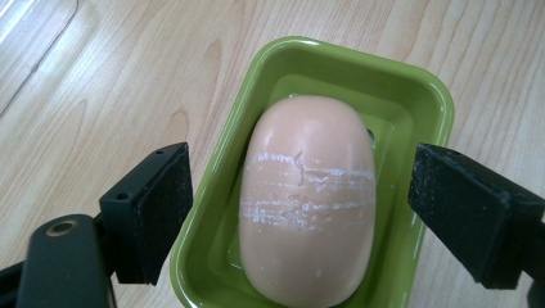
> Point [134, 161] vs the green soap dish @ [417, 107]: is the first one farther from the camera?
yes
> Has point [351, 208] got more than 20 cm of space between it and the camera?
no
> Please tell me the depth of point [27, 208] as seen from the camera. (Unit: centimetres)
16.3 cm
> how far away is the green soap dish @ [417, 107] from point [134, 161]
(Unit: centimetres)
15.5 cm
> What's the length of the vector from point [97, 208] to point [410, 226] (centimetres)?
16.3 cm
